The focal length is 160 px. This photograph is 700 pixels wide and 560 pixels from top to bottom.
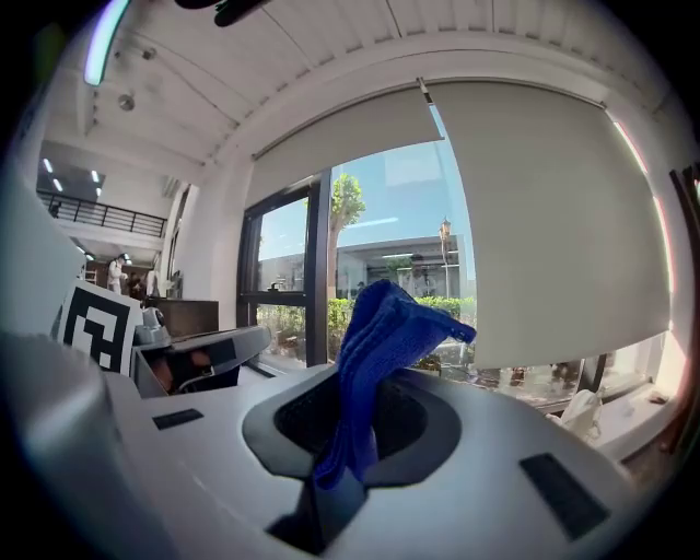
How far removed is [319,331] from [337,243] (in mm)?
601

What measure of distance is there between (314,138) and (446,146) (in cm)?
99.6

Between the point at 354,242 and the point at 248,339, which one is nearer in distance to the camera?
the point at 248,339

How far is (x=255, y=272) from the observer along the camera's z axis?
4.766 feet

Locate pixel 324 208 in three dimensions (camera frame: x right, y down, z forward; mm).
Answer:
(-208, -512, 1086)

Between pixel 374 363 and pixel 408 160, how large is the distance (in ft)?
4.077

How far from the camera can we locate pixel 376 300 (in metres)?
0.101

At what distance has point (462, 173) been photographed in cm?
65.8

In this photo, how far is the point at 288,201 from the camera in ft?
4.115

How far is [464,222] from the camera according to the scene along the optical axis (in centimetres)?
77.2

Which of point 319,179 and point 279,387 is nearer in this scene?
point 279,387

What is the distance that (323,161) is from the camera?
3.298ft

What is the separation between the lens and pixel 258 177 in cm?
137.1

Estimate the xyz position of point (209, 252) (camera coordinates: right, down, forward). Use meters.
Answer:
(-1.287, -0.267, 1.188)

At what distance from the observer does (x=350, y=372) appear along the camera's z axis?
88 millimetres

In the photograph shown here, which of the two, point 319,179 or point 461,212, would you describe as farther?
point 319,179

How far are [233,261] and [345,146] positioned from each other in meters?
1.395

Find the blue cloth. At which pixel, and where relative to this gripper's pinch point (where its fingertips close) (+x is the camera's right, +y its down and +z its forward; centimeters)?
(383,328), offset (2.3, -2.7, -1.7)

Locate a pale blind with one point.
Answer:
(547, 218)
